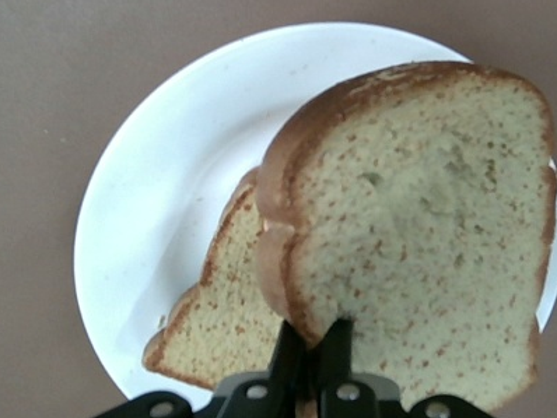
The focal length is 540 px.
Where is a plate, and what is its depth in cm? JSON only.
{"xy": [171, 197], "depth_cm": 24.5}
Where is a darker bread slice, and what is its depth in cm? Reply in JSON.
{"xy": [228, 308], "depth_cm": 25.2}
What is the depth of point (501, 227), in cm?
16.6
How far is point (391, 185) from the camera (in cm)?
14.6
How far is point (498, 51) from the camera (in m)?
0.265
